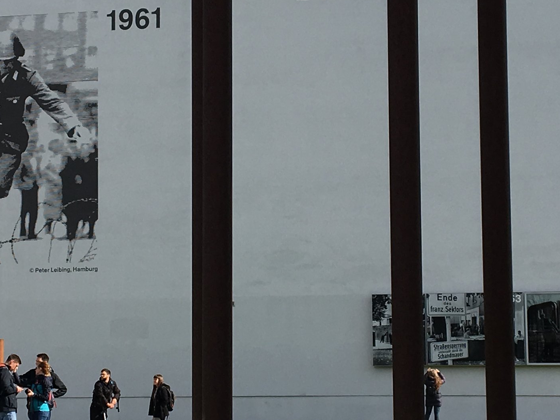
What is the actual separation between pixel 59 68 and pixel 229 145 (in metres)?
29.5

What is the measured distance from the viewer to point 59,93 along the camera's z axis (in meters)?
32.6

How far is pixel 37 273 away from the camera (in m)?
32.2

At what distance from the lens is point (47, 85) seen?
3267 cm

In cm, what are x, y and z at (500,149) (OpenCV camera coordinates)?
(82, -22, 430)

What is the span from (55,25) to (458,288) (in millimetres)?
13596

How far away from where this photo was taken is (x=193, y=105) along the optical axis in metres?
4.58

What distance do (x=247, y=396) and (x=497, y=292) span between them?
27.5 metres

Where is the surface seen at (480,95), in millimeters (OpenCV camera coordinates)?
(730, -418, 4206)

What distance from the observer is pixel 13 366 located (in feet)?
59.9

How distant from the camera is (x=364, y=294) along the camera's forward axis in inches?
1221

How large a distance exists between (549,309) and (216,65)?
27.5 metres

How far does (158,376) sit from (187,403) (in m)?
7.43

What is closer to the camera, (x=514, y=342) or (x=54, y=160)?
(x=514, y=342)

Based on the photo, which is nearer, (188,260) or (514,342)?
(514,342)

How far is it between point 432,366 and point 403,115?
26741 millimetres

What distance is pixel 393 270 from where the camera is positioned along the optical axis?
419 cm

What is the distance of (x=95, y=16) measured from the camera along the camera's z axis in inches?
1288

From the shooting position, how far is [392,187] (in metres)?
4.23

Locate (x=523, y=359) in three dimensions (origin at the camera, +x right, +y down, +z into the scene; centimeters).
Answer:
(644, 394, 3052)
